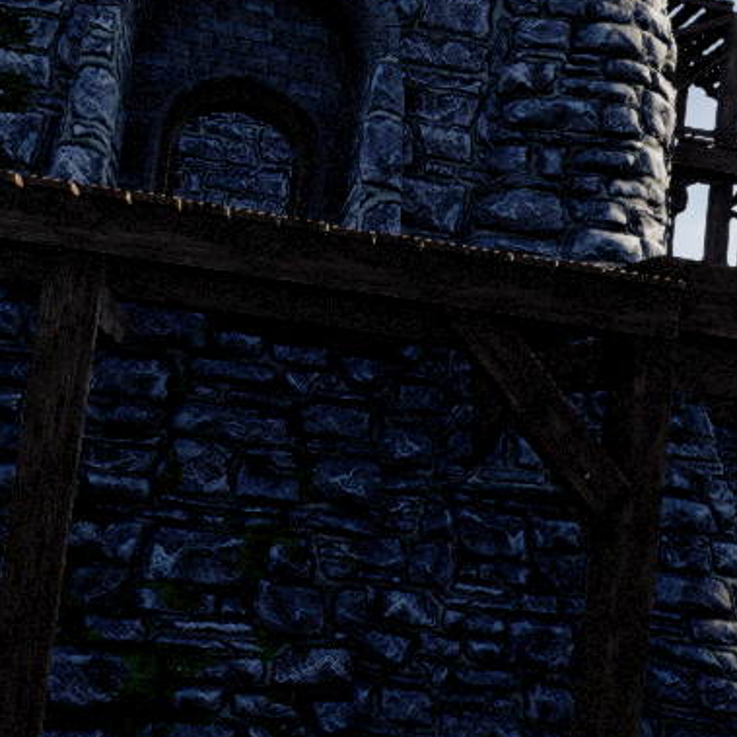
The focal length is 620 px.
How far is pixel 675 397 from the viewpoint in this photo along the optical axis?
7.30 meters

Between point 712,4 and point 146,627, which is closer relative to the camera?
point 146,627

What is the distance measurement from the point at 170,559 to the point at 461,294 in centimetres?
365

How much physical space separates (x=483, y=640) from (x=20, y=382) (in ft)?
17.1

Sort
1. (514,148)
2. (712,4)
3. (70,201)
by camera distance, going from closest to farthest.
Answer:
(70,201), (514,148), (712,4)

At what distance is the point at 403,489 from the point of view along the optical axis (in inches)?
257

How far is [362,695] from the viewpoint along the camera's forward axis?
588 cm

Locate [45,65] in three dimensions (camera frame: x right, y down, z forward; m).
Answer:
(-3.47, -3.24, 6.44)

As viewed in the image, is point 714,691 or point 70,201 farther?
point 714,691

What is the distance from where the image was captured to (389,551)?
20.8ft

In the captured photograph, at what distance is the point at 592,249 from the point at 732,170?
4.24 metres

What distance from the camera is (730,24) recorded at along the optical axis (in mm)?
14361

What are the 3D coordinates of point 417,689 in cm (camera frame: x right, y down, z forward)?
(45, 312, 598)

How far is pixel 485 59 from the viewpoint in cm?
775

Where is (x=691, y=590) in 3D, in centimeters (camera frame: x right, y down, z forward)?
(313, 223, 659)

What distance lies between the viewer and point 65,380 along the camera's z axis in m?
3.62

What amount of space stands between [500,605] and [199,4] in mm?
7804

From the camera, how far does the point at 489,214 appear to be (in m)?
7.45

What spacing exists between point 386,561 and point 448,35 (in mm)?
5973

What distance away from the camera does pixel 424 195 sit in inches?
292

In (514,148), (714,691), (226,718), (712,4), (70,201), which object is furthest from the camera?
(712,4)

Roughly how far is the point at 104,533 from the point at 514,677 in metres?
4.24

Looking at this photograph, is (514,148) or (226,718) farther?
(514,148)
